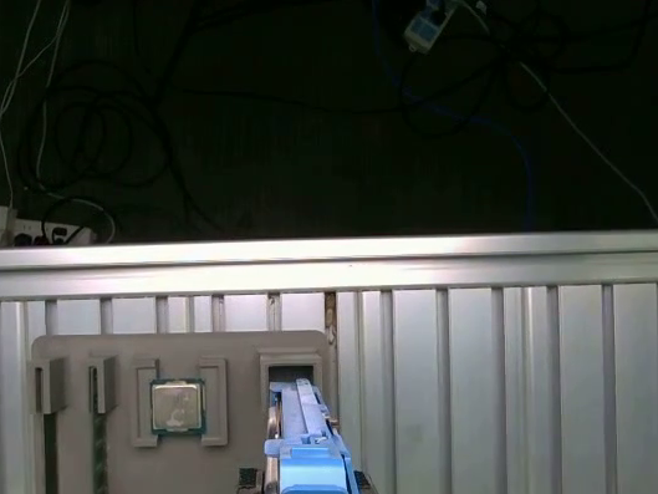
Seen from the camera, is the motion left or right when the hand shifts sideways from where the disk at (305,432) is to where the processor chip at (178,406) is?
left
Keeping the processor chip at (178,406) visible while masking the disk at (305,432), from which side of the image should a card slide in: left or right?
right
